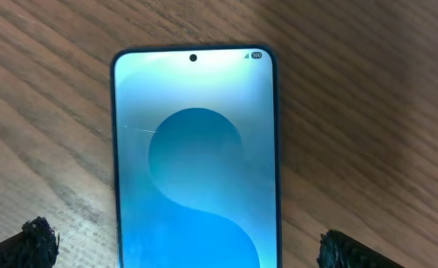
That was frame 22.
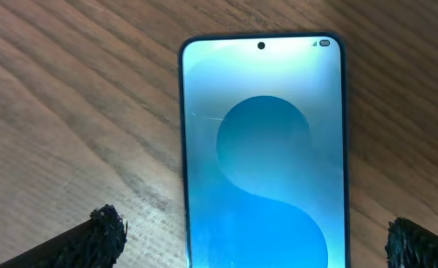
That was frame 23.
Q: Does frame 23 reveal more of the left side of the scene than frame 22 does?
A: yes
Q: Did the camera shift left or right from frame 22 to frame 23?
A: left
